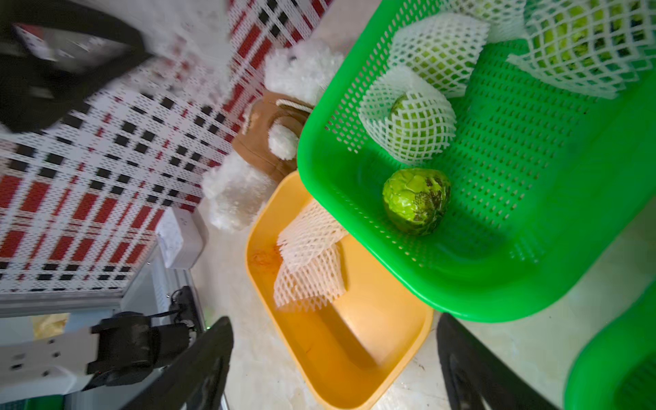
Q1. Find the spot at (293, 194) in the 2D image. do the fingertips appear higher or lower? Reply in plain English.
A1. In the 2D image, the fingertips appear lower than the spot at (293, 194).

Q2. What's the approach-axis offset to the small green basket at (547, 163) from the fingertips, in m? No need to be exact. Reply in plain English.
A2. Along the tool axis, the small green basket at (547, 163) sits beyond the tool tip by 0.15 m.

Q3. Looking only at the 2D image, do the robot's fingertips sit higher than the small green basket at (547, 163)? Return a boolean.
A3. False.

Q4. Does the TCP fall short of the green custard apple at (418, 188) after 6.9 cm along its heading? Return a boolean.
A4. true

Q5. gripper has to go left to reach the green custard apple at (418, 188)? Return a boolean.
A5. false

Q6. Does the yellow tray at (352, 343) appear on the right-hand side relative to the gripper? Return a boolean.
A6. true

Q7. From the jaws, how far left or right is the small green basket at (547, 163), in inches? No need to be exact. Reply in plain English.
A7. The left-right offset of the small green basket at (547, 163) with respect to the end effector is 8 in right.

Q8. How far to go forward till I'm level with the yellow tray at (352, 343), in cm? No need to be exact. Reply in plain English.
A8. Looking down the gripper's axis, the fingertips are behind the yellow tray at (352, 343) by 12 cm.

